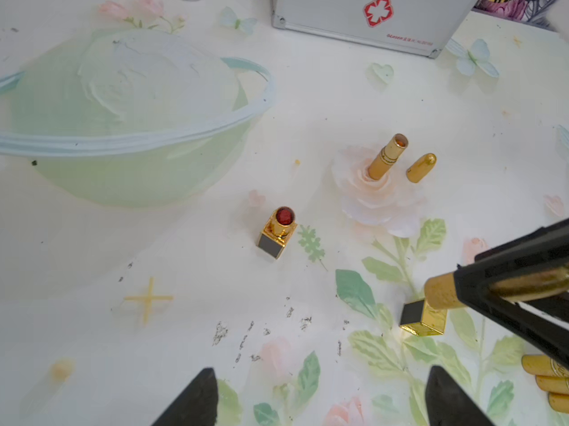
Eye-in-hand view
Input: which way in the cam pic up or down so the jaws face the silver case at (369, 3)
Output: Up.
Input: Distance of the square lipstick at (276, 232) from the gripper fingertips?
Output: 15.3 cm.
Input: distance camera the silver case at (369, 3)
Output: 37.2 cm.
Input: Which way should I jog the tool to line it up with the silver case at (369, 3), left or right?
Output: Right.
